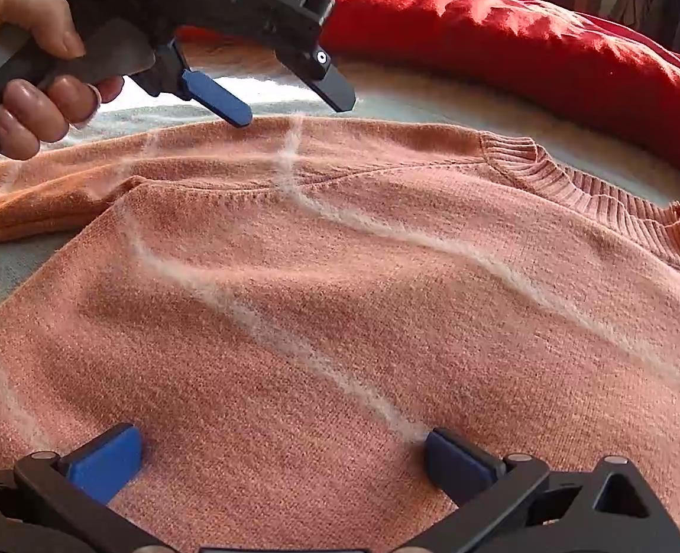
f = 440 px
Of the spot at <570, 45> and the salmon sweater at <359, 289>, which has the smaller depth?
the salmon sweater at <359, 289>
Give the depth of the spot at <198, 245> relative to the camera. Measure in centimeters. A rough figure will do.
around 20 centimeters
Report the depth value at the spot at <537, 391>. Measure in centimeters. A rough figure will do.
around 15 centimeters
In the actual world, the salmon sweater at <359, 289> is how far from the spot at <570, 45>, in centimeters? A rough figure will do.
around 38 centimeters
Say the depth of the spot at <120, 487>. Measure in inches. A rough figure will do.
around 4 inches
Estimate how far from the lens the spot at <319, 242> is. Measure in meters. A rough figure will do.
around 0.21 meters
